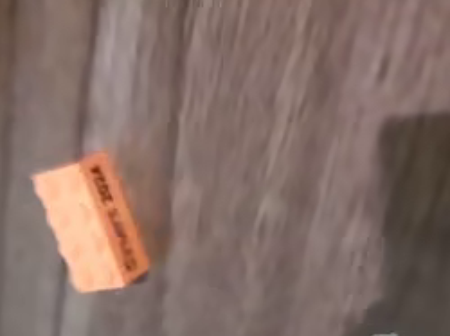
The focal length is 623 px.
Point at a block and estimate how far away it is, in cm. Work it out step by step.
Position in the image: (90, 222)
Opposite edges: (69, 164), (118, 288)
Span in the image = sqrt((118 - 69)**2 + (288 - 164)**2) = 133 px
Actual span ~ 3.5 cm
Distance = focal length * actual span / span in the image = 623 * 3.5 / 133 = 16.4 cm
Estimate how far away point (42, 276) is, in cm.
19.6
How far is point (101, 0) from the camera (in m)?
0.159
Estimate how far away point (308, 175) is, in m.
0.141
